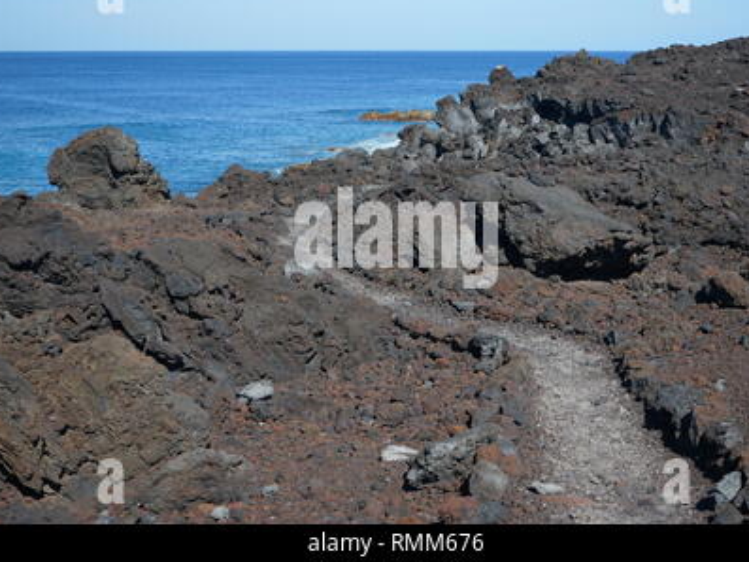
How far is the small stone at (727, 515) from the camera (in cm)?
993.0
